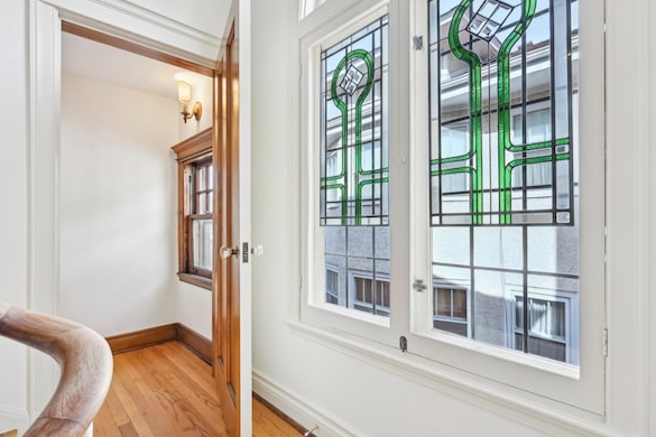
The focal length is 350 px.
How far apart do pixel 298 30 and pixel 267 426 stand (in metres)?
2.12

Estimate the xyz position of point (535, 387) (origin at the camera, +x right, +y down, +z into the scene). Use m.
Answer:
(0.62, 0.51, 1.06)

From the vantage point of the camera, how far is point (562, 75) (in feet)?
3.45

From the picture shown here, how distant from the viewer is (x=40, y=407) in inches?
60.7

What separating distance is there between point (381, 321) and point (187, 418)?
1.31 metres

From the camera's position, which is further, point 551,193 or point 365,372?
point 365,372

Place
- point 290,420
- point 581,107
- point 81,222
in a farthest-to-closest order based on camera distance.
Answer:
point 81,222 > point 290,420 > point 581,107

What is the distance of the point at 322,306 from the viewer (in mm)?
1818

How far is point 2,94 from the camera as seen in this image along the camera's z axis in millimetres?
1472

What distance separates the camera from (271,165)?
2.09 m

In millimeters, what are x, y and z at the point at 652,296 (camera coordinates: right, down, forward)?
(793, 191, 863)

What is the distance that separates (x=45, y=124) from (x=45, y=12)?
50 centimetres

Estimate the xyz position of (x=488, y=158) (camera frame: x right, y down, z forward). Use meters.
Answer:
(0.55, -0.21, 1.21)

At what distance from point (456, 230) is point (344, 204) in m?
0.59

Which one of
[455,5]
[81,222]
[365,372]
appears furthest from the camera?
[81,222]

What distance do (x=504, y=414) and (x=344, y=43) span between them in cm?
168

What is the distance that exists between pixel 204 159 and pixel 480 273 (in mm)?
2543

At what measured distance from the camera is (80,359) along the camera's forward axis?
413mm

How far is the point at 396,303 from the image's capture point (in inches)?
56.5

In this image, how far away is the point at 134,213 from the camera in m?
3.07

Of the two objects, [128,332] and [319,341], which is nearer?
[319,341]

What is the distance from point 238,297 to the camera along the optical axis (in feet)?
4.85

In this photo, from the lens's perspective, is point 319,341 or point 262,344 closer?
point 319,341
